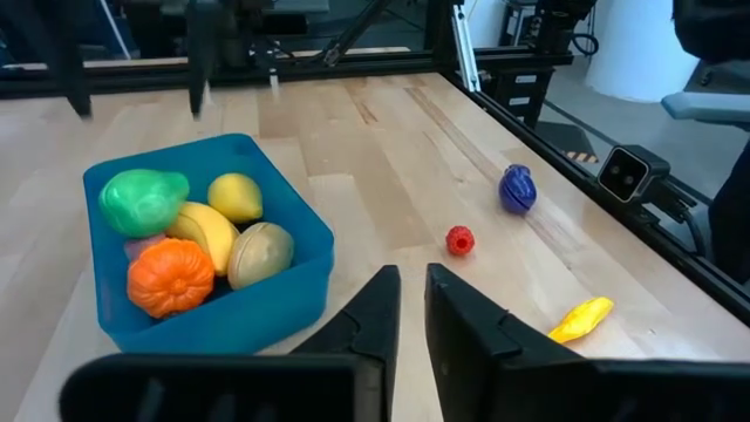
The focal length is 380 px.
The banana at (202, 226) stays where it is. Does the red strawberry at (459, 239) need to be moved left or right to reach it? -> left
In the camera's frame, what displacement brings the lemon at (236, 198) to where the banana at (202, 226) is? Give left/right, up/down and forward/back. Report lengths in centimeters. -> left 1.6 cm, then down 2.2 cm, then back 2.4 cm
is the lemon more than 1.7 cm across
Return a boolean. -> true
